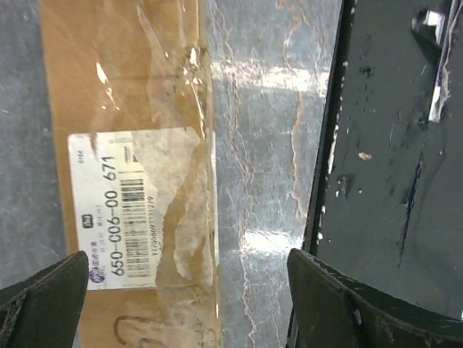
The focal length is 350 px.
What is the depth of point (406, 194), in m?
0.238
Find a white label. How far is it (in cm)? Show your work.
Position in the image: (113, 191)
Edge pixels: (109, 133), (123, 288)
Span in the image = sqrt((123 - 109)**2 + (288 - 133)**2) = 156 px
Actual span ~ 7.4 cm
Distance = focal length * actual span / span in the image = 350 * 7.4 / 156 = 16.6 cm
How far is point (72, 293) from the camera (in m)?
0.129
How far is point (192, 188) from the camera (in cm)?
16.3
